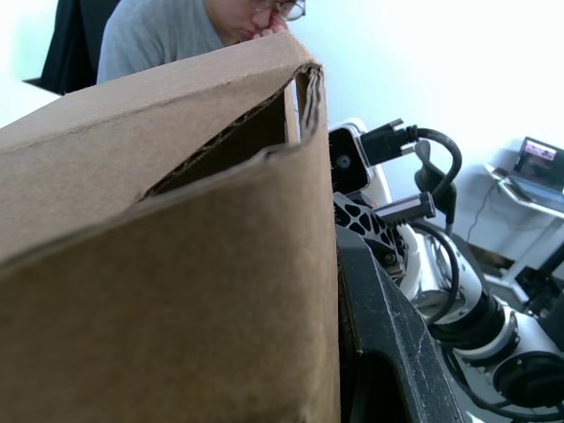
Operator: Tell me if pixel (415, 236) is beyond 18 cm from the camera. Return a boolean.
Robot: True
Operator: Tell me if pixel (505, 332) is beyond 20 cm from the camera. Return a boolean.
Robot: True
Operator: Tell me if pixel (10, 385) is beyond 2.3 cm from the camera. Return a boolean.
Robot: True
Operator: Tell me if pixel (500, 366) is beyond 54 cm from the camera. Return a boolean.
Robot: False
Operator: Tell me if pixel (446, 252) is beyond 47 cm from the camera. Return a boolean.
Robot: False
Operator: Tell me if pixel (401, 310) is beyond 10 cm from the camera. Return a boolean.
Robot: False
